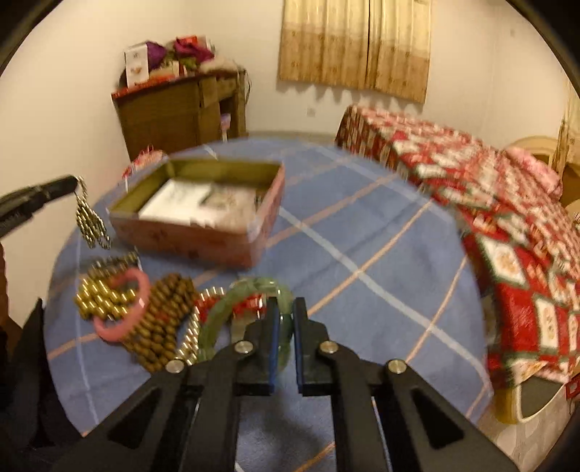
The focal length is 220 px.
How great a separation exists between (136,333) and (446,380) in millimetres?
252

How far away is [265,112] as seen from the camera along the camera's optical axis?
2.014 metres

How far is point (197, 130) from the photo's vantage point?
3.483ft

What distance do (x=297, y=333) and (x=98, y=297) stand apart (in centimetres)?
19.7

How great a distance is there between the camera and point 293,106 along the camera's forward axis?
1956 mm

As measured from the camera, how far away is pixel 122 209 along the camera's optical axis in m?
0.240

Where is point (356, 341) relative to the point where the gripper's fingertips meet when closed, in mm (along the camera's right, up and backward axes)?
(58, -39, -32)

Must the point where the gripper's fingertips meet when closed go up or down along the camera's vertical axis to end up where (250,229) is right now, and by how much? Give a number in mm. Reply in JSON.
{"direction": "up", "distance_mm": 52}

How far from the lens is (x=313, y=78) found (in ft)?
5.479

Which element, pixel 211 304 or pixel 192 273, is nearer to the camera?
pixel 211 304

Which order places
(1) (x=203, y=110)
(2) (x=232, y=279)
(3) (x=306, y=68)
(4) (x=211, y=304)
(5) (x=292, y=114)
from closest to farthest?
(4) (x=211, y=304), (2) (x=232, y=279), (1) (x=203, y=110), (3) (x=306, y=68), (5) (x=292, y=114)

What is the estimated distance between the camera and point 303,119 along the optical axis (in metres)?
2.060

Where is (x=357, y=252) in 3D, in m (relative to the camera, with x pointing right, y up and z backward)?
(0.081, -0.005, -0.233)

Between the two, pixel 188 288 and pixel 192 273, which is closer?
pixel 188 288

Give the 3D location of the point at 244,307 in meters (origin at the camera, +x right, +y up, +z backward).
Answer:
(-0.030, -0.047, -0.167)

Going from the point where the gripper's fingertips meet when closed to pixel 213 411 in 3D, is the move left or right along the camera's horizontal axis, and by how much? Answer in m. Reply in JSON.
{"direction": "left", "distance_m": 0.020}

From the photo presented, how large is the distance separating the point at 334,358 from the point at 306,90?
2.386 metres

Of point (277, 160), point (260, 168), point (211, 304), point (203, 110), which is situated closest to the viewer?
point (211, 304)

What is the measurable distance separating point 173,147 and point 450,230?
139.4 centimetres

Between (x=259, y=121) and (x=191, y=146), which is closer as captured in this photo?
(x=191, y=146)

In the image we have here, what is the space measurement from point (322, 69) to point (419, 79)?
1024 mm

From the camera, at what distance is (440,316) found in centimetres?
16.4

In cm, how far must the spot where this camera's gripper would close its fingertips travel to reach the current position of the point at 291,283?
7.7

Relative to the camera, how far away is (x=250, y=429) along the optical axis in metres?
0.111

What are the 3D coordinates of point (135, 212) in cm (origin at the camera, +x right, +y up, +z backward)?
(-21.3, 5.1, -26.8)

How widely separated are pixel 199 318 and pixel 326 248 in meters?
0.147

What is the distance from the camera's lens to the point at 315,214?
11.09 inches
